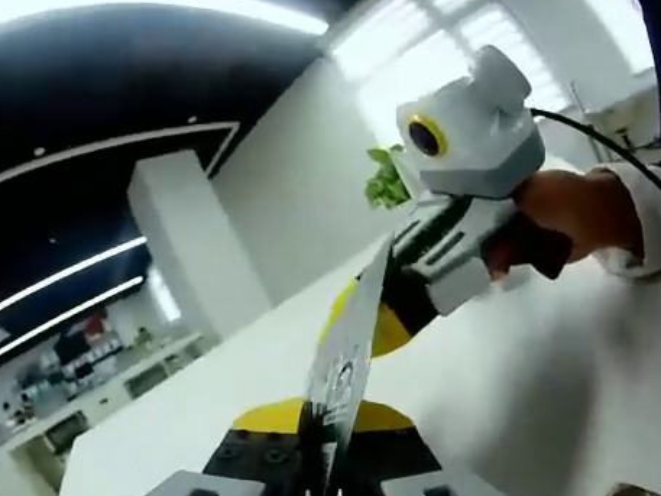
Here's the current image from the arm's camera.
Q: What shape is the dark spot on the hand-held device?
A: Oval
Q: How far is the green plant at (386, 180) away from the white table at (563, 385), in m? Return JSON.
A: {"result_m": 1.06}
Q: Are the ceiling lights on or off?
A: On
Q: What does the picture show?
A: A gripper with yellow-and-black fingers holds a thin, shiny item over a white table, while a person's hand holds a similar white device in a bright room.
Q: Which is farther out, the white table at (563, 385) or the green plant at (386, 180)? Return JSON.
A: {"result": "green plant"}
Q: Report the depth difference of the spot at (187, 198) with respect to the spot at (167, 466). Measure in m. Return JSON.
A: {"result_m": 2.56}
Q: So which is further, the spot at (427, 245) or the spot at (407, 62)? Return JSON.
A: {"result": "spot at (407, 62)"}
